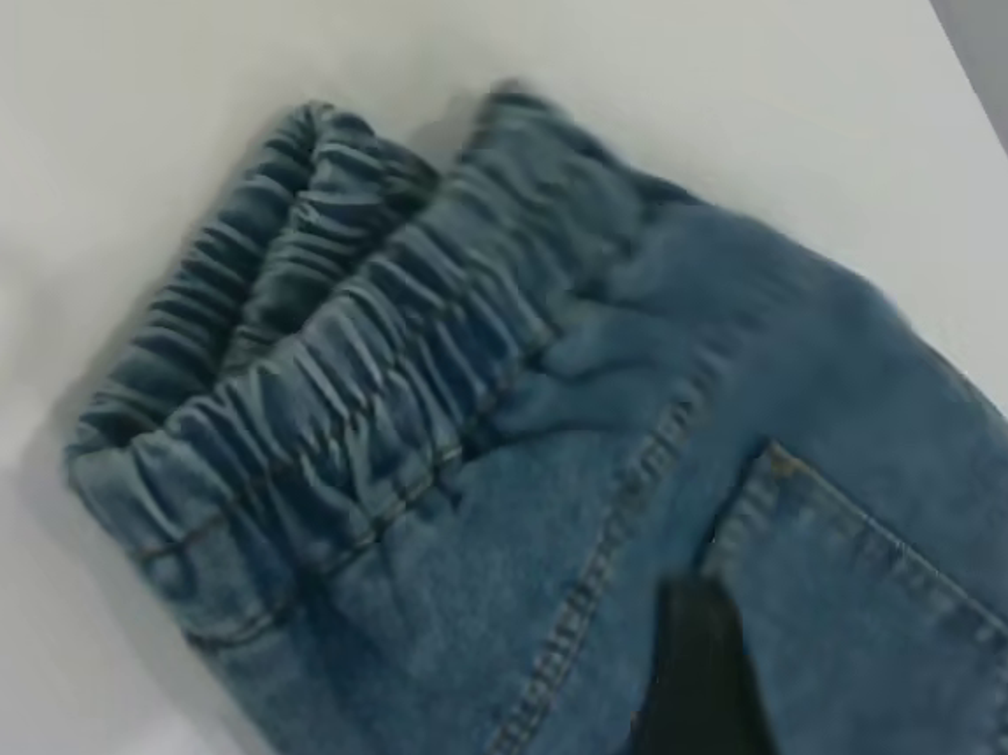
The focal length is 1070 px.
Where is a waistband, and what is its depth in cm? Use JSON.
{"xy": [355, 306], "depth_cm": 21.7}
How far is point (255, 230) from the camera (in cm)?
22.5
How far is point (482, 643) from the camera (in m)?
0.239
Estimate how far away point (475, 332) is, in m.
0.237
